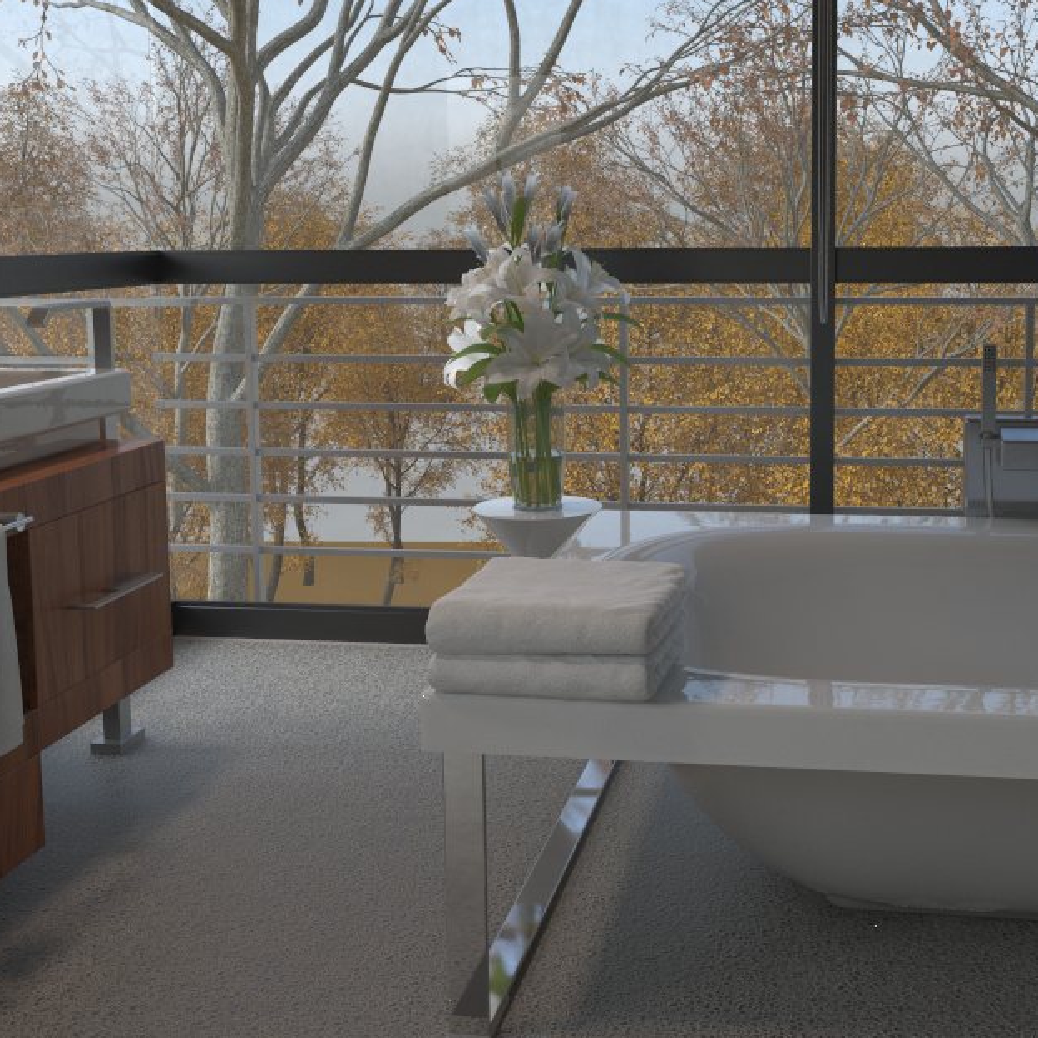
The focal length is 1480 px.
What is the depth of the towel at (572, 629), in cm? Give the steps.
Edge pixels: (425, 628), (685, 638)
Real span ≈ 37.4 cm
Apparent span = √((685 - 425)² + (638 - 628)²) = 260 px
Distance = focal length · real span / apparent span = 1480 · 37.4 / 260 = 212.9 cm
